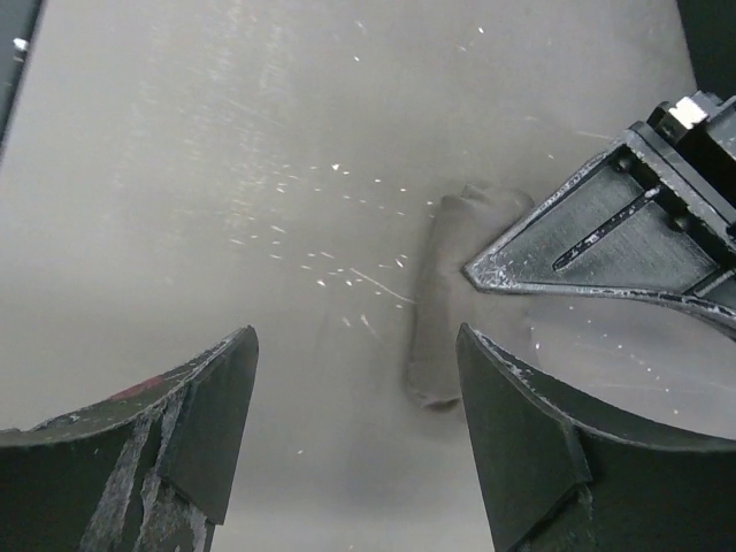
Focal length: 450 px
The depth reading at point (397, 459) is 23.1 cm.
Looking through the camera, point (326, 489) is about 22.1 cm away.
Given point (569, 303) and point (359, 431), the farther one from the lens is point (569, 303).
